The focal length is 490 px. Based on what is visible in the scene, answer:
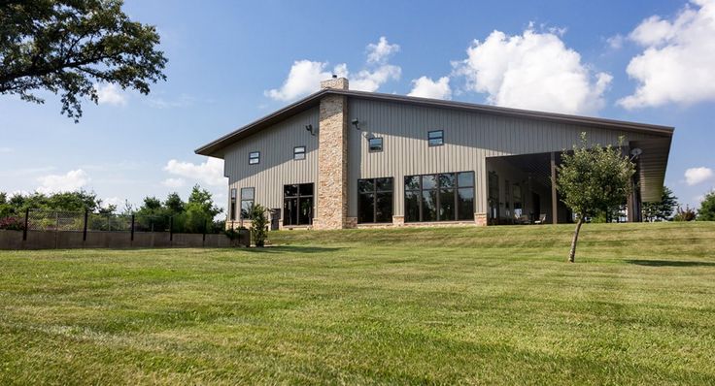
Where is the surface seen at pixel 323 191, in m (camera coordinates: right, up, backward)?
(-2.11, 0.09, -30.95)

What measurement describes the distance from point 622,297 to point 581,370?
13.0 feet

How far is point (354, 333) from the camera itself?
3.84m

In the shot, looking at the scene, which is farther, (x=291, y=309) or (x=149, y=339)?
(x=291, y=309)

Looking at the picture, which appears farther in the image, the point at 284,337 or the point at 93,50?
the point at 93,50

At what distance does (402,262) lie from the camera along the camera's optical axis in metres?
12.4

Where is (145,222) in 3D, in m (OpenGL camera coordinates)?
(-8.42, -1.17, -19.48)

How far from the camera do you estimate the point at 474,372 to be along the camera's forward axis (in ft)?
9.59

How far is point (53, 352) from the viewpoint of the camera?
299cm

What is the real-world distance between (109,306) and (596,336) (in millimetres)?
4407

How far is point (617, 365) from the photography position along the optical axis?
10.5 feet

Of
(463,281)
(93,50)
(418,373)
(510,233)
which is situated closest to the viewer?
(418,373)

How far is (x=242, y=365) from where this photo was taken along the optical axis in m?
2.90

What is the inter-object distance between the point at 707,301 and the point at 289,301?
521 centimetres

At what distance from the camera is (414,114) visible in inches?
1142

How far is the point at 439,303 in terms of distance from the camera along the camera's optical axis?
5523 mm

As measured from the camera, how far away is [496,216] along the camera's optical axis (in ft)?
93.5

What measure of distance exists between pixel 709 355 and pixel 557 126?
77.3ft

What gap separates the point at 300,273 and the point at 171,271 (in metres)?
2.20

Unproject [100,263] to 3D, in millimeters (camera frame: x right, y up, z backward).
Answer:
(-4926, -1350, -9422)

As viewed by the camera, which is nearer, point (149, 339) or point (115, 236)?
point (149, 339)

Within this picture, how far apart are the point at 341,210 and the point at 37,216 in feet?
55.4

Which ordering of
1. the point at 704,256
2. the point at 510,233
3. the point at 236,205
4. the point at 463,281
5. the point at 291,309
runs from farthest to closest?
1. the point at 236,205
2. the point at 510,233
3. the point at 704,256
4. the point at 463,281
5. the point at 291,309
